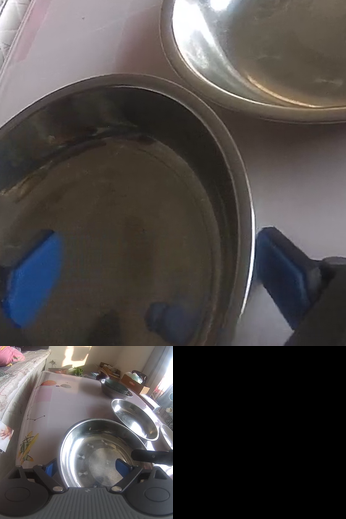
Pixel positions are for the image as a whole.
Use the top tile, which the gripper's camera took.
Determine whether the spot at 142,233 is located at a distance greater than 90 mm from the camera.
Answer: Yep.
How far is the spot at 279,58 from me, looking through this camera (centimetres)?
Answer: 21 cm.
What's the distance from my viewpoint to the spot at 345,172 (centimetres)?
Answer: 17 cm.
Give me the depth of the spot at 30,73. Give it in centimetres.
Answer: 35 cm.
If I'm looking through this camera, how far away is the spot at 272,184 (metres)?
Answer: 0.19 m.
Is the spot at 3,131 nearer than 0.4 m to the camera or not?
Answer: Yep.
